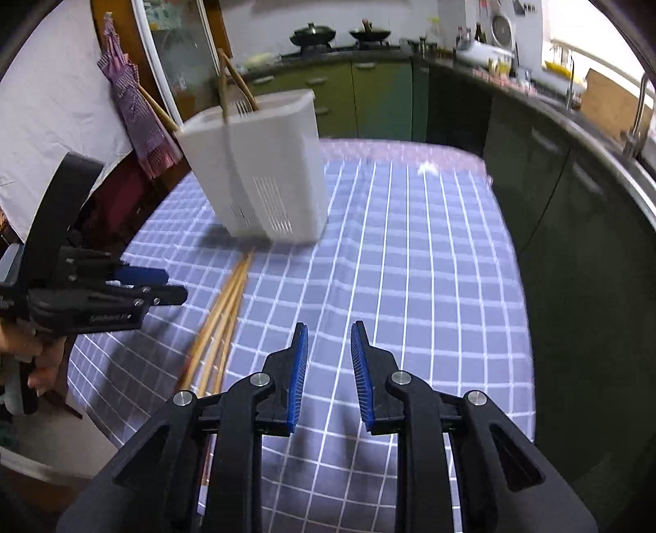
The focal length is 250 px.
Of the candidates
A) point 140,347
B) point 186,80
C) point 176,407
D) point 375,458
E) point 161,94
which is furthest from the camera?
point 186,80

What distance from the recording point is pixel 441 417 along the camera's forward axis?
6.0 centimetres

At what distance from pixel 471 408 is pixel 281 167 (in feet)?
0.72

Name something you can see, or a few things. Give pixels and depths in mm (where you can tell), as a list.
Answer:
- chopsticks (221,315): 247 mm
- sink counter (593,130)

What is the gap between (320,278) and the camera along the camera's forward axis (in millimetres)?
260

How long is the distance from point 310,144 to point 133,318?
0.20 metres

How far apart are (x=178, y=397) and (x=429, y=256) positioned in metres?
0.26

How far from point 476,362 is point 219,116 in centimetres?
36.1

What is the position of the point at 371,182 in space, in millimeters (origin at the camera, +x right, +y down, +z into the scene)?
(66, -129, 349)

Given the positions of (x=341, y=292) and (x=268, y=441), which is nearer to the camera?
(x=268, y=441)

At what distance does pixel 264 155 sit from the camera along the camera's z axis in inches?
7.98

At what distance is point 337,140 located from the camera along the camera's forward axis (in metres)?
0.45

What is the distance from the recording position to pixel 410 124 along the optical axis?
1.52 metres

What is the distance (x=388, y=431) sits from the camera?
0.209 ft

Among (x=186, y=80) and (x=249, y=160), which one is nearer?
(x=249, y=160)

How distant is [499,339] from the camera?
18.9cm

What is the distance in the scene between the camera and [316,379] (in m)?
0.20

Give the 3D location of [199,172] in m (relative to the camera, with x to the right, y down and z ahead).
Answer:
(-0.137, -0.107, 0.236)
